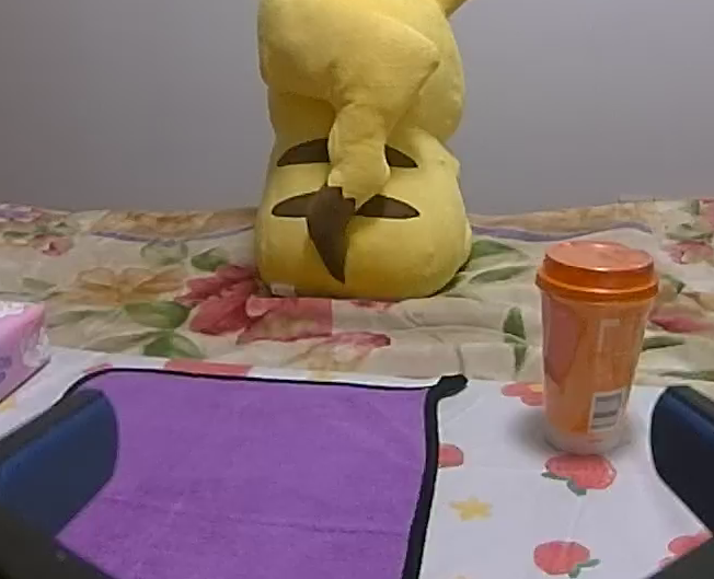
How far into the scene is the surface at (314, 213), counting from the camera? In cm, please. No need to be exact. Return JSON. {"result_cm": 83}
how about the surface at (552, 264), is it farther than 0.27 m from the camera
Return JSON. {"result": true}
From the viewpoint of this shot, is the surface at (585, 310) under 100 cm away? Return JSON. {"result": true}
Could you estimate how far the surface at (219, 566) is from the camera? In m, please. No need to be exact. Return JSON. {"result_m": 0.43}
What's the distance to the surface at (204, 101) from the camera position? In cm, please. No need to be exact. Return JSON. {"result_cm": 190}
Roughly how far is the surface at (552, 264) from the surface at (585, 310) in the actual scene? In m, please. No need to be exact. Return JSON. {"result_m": 0.04}
